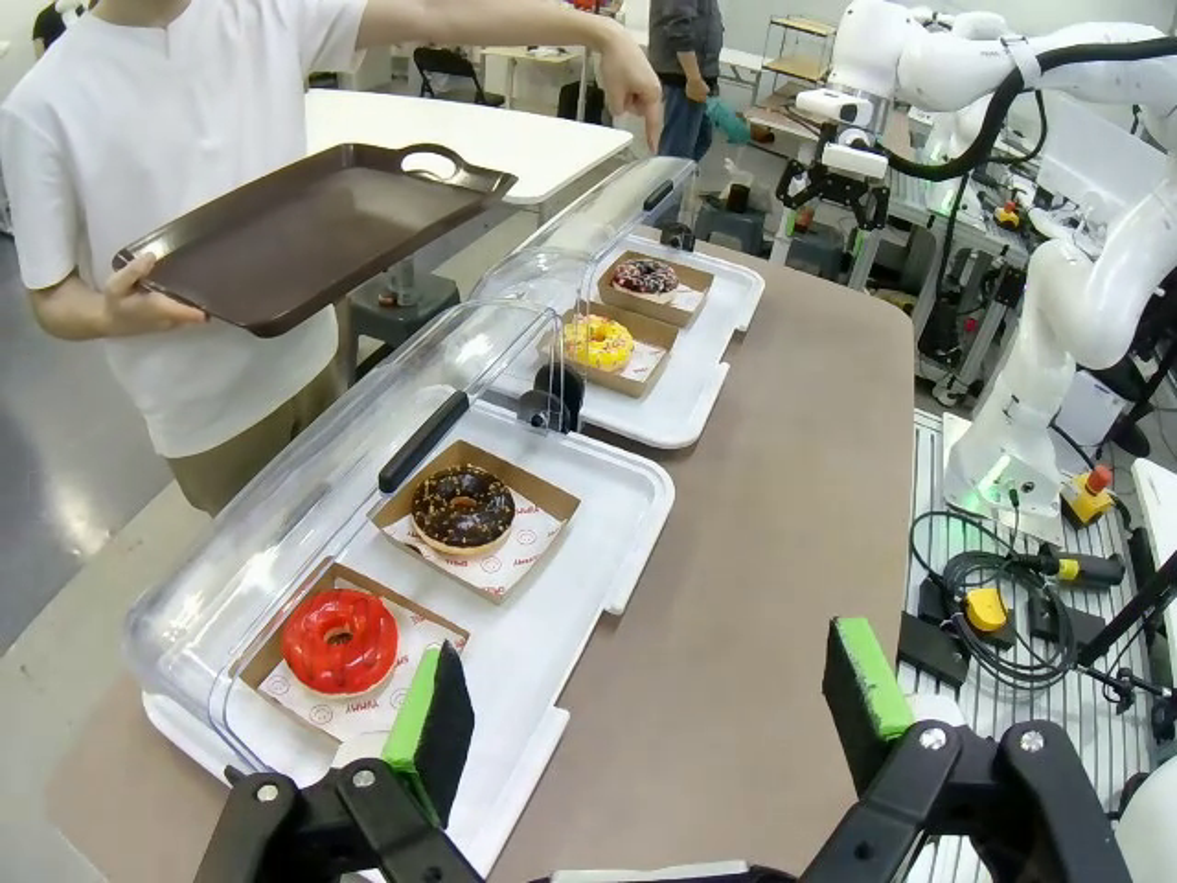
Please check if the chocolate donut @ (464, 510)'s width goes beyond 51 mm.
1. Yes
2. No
1
